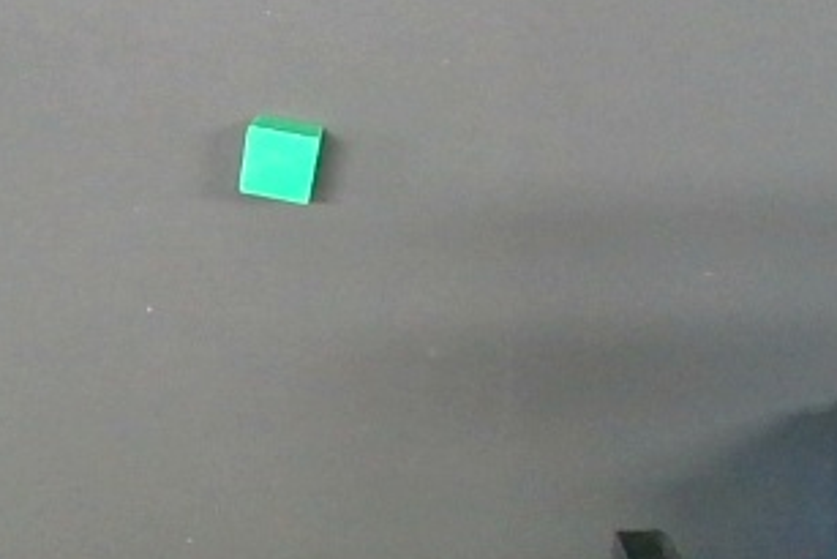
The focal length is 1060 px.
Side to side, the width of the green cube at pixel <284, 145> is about 4 centimeters.
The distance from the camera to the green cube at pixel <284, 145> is 54 centimeters.
